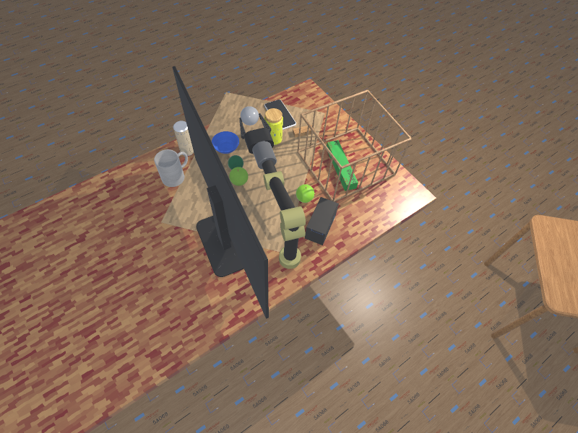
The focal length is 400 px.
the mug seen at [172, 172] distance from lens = 133 cm.
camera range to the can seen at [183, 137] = 138 cm.
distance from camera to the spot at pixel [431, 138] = 253 cm.
